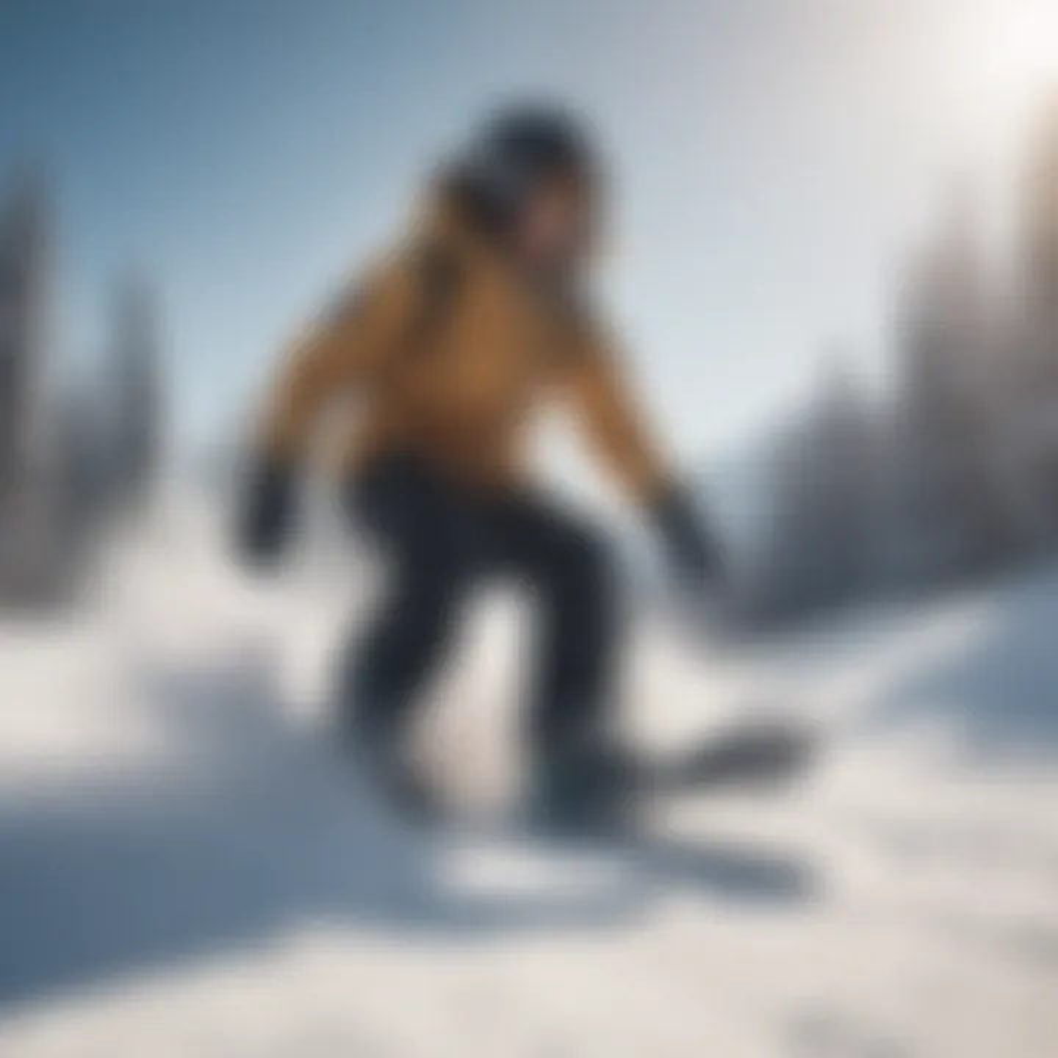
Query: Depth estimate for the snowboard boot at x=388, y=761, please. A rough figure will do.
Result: approximately 333 cm
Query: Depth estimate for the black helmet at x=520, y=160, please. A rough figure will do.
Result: approximately 348 cm
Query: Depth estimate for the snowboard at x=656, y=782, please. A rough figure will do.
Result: approximately 341 cm
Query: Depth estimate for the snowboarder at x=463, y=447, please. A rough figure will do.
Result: approximately 349 cm
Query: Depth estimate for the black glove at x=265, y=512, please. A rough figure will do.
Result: approximately 340 cm
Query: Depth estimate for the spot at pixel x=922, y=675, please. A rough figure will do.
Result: approximately 370 cm
